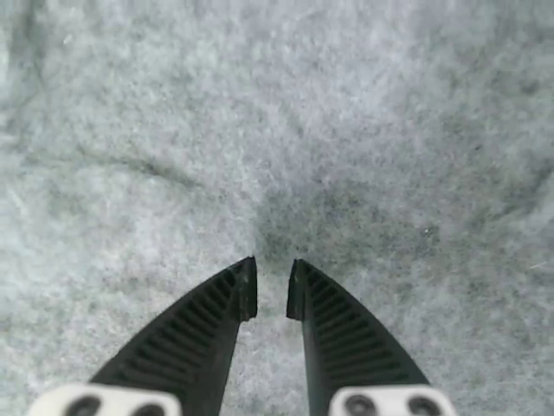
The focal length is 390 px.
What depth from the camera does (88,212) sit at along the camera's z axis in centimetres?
13.0

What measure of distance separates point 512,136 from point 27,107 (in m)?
0.15

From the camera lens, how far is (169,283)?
135 millimetres

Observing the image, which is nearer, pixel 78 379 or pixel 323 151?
pixel 323 151

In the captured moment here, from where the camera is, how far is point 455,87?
12.0 cm

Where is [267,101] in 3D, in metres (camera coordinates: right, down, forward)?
(-0.006, -0.033, 0.122)

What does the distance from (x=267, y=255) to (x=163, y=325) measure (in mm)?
47

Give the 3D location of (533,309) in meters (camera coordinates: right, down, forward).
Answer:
(0.084, 0.034, 0.132)

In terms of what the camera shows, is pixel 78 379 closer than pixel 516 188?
No

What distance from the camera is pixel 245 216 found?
0.13 meters

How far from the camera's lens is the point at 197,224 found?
0.427ft

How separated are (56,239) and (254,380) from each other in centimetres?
8.4

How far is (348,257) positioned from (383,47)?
67mm

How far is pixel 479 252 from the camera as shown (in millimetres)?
129

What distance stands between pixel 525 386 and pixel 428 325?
42mm

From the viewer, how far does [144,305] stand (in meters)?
0.14

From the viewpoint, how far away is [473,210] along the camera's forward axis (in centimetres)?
12.7

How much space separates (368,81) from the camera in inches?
4.72

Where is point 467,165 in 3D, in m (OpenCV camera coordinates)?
(0.057, -0.014, 0.124)

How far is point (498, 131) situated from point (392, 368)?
0.265 feet
